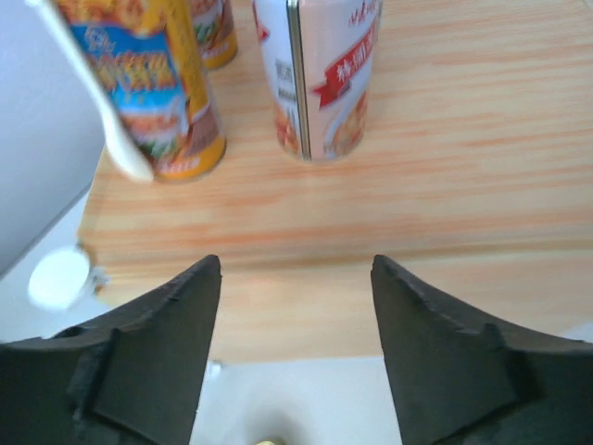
<question>If the image centre were the origin and the x-axis pointed left, would the white lid's x value be negative or positive?</question>
<answer>Positive</answer>
<question>If the white lid were shoved to the right across the picture, would it head toward the middle or the edge?</question>
<answer>The middle</answer>
